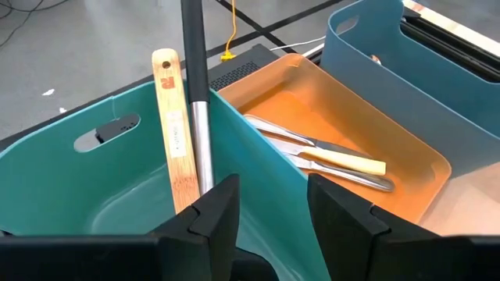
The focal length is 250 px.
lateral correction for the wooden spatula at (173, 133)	left
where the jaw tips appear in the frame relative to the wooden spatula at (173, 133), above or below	below
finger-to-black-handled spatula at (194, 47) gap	17.4 centimetres
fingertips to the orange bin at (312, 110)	31.0 centimetres
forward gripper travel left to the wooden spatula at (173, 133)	10.2 centimetres
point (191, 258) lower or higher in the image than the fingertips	lower
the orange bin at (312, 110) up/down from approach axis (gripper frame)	down: 3.2 centimetres
